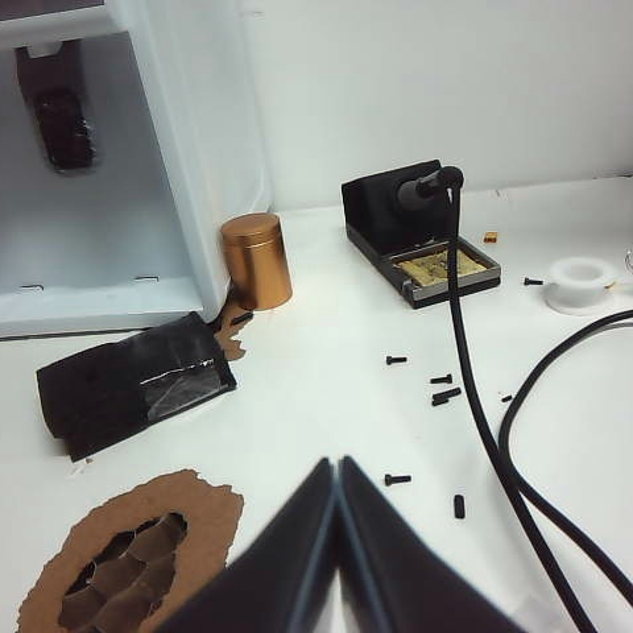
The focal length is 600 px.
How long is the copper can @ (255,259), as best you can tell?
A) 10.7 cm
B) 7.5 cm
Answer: B) 7.5 cm
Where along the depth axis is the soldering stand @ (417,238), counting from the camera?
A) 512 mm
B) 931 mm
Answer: A) 512 mm
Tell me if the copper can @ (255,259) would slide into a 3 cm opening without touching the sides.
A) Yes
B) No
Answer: B) No
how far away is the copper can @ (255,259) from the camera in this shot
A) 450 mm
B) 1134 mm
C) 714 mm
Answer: A) 450 mm
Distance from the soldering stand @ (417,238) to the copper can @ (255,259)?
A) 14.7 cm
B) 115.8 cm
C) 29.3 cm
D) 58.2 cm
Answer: A) 14.7 cm
